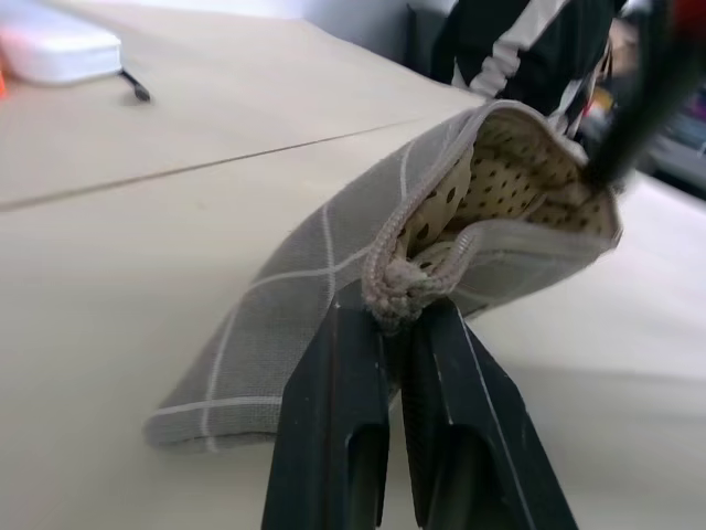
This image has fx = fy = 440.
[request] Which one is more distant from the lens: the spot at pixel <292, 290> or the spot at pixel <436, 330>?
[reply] The spot at pixel <292, 290>.
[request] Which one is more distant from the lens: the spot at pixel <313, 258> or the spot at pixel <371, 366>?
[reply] The spot at pixel <313, 258>.
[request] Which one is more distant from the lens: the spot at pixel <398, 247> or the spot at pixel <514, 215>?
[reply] The spot at pixel <514, 215>.
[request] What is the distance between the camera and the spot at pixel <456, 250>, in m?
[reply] Roughly 0.086 meters.
